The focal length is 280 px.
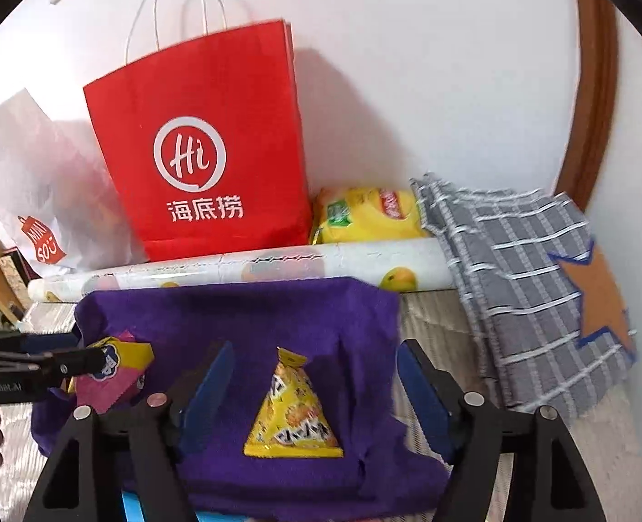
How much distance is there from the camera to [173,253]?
12.98 inches

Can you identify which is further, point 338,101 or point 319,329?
point 338,101

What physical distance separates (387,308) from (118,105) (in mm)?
340

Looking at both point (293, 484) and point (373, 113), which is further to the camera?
point (373, 113)

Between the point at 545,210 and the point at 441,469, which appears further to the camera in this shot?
the point at 545,210

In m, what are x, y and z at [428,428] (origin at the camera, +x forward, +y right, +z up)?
(0.076, 0.036, -0.055)

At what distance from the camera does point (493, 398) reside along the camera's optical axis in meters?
0.189

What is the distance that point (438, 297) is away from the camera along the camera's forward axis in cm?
29.4

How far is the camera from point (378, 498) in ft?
0.401

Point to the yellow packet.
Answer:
[295,414]

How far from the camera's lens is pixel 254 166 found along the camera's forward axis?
256 mm

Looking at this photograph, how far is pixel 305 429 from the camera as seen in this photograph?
0.164 metres

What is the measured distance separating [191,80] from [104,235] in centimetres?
24.4

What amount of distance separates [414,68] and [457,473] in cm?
38.6

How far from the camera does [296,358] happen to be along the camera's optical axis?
0.195m

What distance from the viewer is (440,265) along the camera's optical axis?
0.281 meters

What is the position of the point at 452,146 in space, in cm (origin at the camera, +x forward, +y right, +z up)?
(35.1, 18.9, 16.6)

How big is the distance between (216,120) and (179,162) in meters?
0.063
